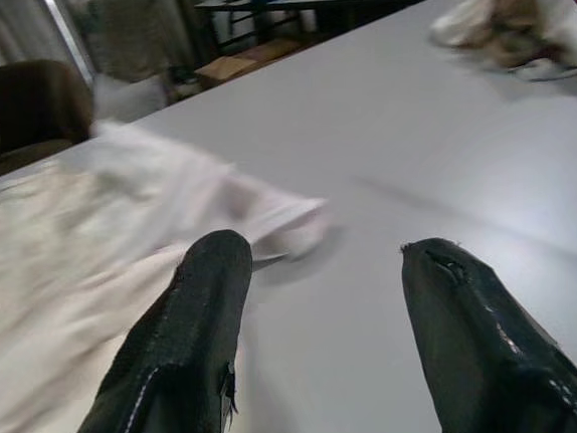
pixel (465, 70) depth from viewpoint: 0.56 meters
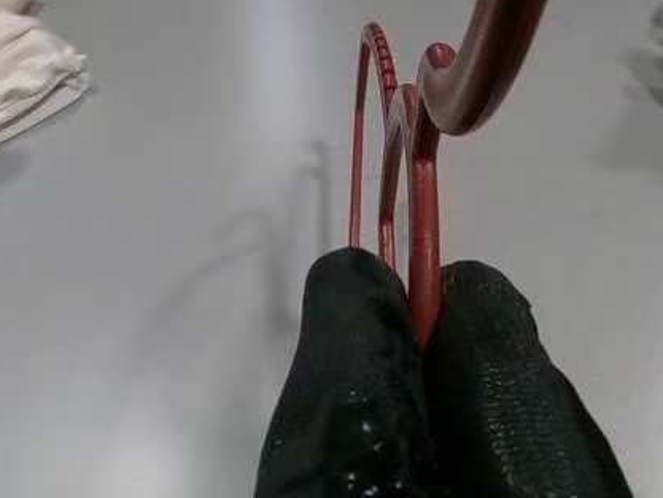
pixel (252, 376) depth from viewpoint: 0.22 meters
